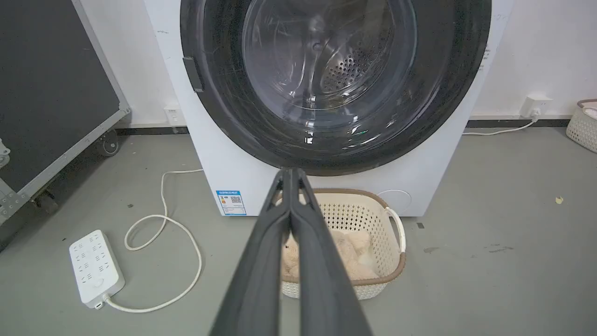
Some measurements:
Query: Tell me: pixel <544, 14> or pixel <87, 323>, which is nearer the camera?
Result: Pixel <87, 323>
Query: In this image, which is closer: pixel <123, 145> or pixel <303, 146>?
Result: Pixel <303, 146>
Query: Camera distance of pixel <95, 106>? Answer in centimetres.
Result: 94 centimetres
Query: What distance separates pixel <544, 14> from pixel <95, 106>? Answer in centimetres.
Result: 180 centimetres
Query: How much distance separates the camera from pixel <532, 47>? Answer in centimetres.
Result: 84 centimetres
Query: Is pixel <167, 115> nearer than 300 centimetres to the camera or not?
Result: Yes
